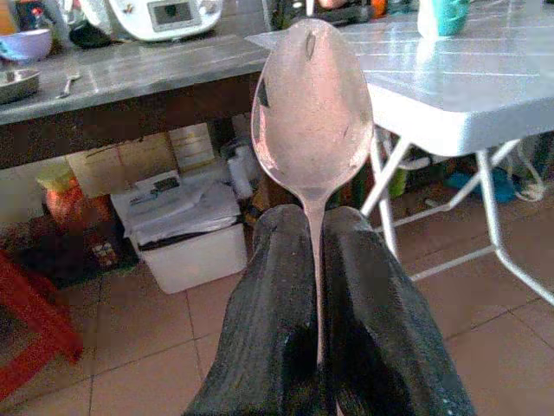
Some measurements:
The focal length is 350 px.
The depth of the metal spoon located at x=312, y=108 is 12 cm.
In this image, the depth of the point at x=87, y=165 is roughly 101 cm.
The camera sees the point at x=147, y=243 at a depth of 100 cm.
